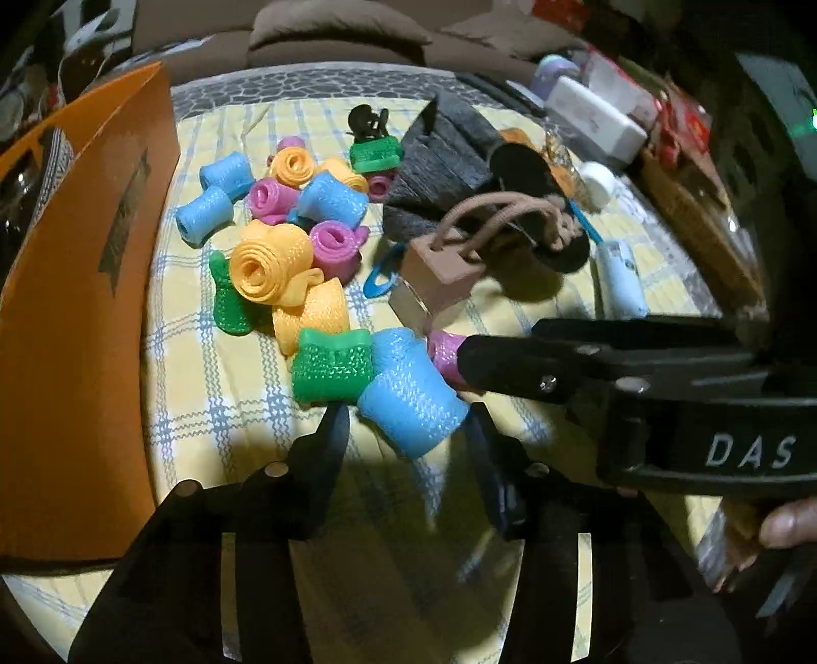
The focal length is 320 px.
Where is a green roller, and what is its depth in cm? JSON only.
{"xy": [332, 371], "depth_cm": 10.7}
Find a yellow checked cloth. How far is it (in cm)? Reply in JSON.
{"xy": [215, 409], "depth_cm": 10.7}
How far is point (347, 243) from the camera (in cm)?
13.3
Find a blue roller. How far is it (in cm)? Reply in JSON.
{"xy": [411, 396], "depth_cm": 10.6}
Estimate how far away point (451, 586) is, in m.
0.092
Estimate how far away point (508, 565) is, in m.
0.100
